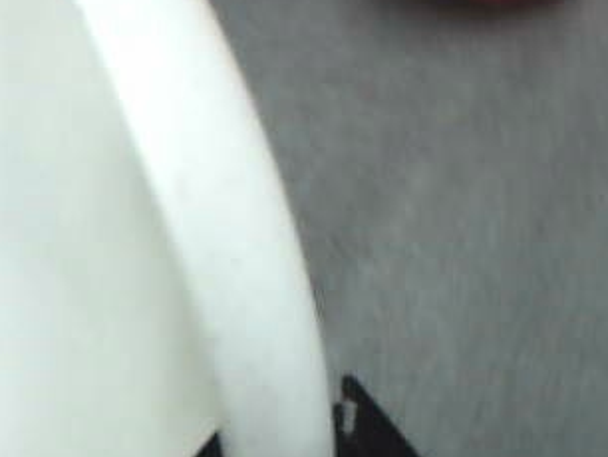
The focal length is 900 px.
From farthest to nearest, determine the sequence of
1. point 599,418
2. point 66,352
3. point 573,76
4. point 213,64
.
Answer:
point 573,76 → point 599,418 → point 66,352 → point 213,64

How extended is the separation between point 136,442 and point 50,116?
0.207ft

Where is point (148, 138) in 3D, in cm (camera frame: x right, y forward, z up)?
(-1.4, 7.8, 0.8)

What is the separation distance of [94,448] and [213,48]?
0.396 feet

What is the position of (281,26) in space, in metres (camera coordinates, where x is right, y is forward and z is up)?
(-0.008, 0.301, 0.068)

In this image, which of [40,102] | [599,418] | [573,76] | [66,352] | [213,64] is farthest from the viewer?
[573,76]

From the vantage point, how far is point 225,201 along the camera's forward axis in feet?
0.273

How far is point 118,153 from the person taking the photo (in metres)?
0.152

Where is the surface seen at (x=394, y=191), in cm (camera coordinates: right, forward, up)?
(2.8, 27.8, 1.1)

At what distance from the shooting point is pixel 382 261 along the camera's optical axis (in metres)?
0.275

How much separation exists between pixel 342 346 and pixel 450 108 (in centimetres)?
8.1

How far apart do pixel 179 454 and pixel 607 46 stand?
184mm

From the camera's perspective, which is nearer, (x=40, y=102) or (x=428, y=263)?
(x=40, y=102)

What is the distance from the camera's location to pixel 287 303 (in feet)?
0.286

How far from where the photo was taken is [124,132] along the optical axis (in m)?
0.147

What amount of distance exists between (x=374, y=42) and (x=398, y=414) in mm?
117

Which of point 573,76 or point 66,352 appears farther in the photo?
point 573,76

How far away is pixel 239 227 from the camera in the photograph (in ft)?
0.275

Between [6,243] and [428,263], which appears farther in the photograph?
[428,263]

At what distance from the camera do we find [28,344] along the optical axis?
0.656 feet

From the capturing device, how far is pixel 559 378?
0.254m

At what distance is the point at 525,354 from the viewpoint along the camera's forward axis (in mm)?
258

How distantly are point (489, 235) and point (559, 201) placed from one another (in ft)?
0.073
